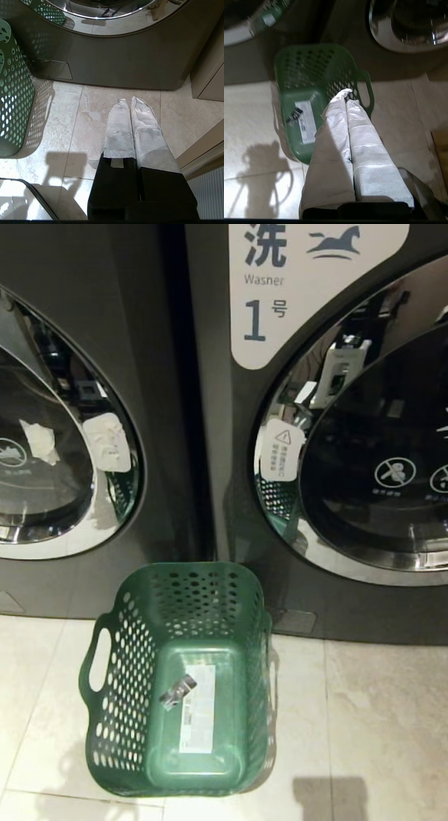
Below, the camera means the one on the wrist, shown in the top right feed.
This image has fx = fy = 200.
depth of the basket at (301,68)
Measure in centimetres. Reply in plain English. The range from the camera to the basket at (301,68) is 77.9 cm.
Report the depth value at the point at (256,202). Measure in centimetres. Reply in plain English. Measured from the camera, the point at (256,202) is 74.5 cm away.
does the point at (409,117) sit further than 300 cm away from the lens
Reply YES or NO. NO.
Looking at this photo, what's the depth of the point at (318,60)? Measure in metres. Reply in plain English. The camera sees the point at (318,60) at a depth of 0.763 m.
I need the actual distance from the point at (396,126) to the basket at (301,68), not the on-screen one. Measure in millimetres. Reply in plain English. The segment joining the point at (396,126) and the basket at (301,68) has a length of 567 mm.
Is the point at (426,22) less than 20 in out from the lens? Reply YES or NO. NO.
